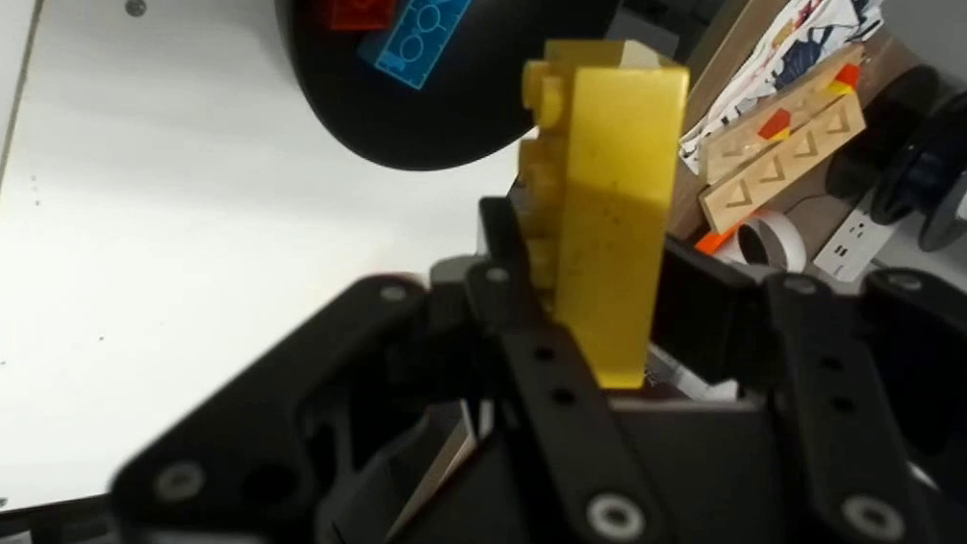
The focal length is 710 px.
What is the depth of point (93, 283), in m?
0.359
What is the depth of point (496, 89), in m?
0.360
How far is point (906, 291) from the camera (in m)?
0.119
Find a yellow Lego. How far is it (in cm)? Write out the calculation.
Pixel: (602, 87)
Edges: (528, 201), (666, 221)
Size in pixels = sqrt((666 - 528)^2 + (221 - 201)^2) = 139 px
Physical size ≈ 2.5 cm
Distance = focal length * physical size / size in pixels = 710 * 2.5 / 139 = 12.8 cm
